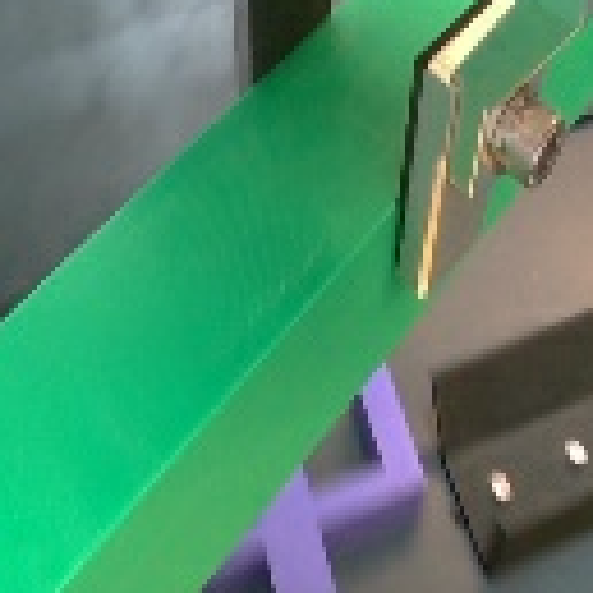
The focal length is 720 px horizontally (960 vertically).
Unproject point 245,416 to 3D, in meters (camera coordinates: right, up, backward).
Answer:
(-0.009, -0.017, -0.133)

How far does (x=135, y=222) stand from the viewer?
0.144 metres

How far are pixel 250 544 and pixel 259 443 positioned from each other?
0.254m

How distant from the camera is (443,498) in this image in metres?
0.424

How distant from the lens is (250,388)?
0.426 feet

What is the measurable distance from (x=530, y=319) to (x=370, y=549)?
0.548 ft

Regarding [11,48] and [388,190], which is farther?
[11,48]

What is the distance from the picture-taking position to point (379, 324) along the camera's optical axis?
16.1cm

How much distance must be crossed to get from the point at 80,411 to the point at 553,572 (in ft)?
1.135

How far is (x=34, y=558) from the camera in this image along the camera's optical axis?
0.366 feet

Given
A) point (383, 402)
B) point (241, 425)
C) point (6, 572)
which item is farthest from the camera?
point (383, 402)

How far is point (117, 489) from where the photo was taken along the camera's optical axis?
0.385 feet

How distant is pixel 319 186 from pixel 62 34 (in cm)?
39.3

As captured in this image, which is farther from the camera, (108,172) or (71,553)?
(108,172)

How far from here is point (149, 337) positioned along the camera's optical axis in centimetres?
13.1

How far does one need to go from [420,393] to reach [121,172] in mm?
232

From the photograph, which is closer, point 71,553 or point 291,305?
point 71,553

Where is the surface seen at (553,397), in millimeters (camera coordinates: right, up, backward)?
(158, -47, -439)

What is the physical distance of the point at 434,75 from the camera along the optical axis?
0.385 feet

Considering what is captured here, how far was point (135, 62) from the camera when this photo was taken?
49.7 cm

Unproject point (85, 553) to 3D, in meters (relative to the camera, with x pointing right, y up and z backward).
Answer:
(-0.033, -0.030, -0.112)

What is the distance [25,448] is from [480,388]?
344 millimetres

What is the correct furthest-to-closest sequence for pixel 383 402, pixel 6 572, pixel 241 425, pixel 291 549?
pixel 383 402 > pixel 291 549 > pixel 241 425 > pixel 6 572
